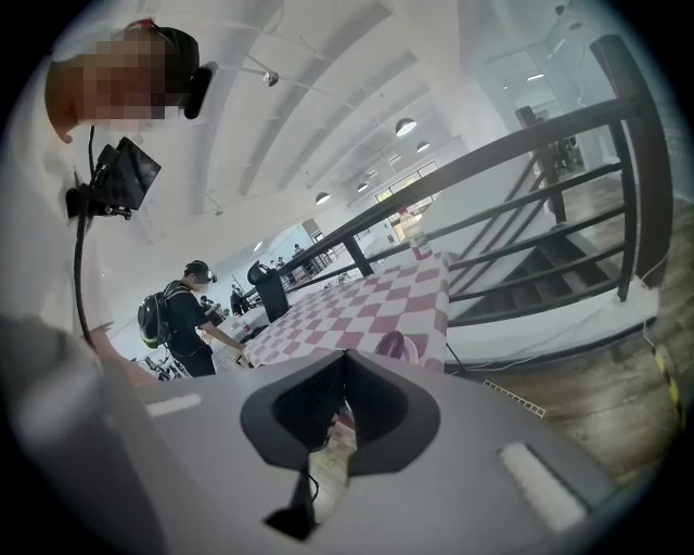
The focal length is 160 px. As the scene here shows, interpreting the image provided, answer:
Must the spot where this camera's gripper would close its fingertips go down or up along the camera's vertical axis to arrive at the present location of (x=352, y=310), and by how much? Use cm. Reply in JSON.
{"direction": "down", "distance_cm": 8.9}

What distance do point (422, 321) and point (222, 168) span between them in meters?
4.883

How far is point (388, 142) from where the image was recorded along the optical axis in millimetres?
5015

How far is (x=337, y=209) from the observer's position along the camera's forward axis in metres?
6.387

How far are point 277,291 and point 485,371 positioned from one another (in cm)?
162.7

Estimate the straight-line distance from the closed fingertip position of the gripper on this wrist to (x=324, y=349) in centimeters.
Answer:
41.5

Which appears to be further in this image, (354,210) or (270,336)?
(354,210)

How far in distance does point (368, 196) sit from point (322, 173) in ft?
7.625

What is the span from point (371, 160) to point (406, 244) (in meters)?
6.744

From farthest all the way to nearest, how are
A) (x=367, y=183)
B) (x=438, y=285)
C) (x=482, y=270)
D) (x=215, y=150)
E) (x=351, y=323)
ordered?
(x=367, y=183)
(x=215, y=150)
(x=482, y=270)
(x=351, y=323)
(x=438, y=285)

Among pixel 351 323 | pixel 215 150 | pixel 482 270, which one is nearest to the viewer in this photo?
pixel 351 323

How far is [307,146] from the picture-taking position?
13.207ft

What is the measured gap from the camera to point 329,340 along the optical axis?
50.8 centimetres

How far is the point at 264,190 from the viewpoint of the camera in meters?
4.894

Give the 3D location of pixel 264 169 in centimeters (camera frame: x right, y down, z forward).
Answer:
(-235.9, -296.7, 395.5)

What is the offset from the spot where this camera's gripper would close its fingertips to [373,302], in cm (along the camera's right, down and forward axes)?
(10.2, 5.2, 46.0)

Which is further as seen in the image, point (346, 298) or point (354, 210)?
point (354, 210)

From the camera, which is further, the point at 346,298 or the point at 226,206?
the point at 226,206

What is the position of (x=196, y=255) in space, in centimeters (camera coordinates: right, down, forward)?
(-420.1, -49.9, 365.0)

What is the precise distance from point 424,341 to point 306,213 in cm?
607.0

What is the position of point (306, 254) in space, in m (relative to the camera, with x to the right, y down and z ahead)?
(-0.286, -0.135, 1.147)

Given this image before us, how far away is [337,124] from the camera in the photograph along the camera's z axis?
137.82 inches

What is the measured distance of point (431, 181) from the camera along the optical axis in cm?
55.6

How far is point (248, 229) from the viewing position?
456.0cm

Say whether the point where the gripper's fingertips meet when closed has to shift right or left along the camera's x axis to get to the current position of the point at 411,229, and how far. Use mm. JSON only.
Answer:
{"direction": "right", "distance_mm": 233}

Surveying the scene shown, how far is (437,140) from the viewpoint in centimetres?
449.7

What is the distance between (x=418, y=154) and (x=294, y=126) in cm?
463.1
